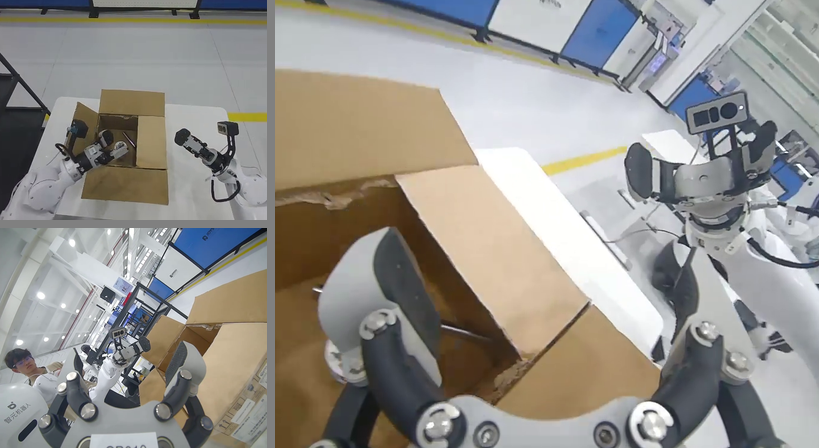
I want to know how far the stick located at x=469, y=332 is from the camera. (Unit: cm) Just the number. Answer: 38.3
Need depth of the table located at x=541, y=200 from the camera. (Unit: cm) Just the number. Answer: 72.0
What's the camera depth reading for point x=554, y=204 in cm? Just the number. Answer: 73.7
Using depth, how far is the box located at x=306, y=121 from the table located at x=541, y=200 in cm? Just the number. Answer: 51.0
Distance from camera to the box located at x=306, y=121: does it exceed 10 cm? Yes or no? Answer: Yes.
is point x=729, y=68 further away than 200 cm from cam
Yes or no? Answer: Yes.
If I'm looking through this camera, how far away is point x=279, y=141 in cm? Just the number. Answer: 23.4
